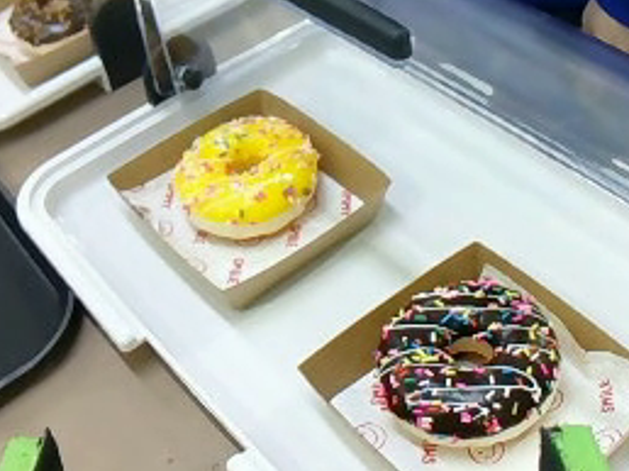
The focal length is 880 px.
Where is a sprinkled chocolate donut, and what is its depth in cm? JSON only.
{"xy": [483, 391], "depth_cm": 41.5}
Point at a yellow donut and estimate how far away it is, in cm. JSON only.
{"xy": [245, 179], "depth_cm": 54.3}
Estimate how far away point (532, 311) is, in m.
0.446
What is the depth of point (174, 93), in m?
0.623
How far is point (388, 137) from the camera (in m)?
0.615
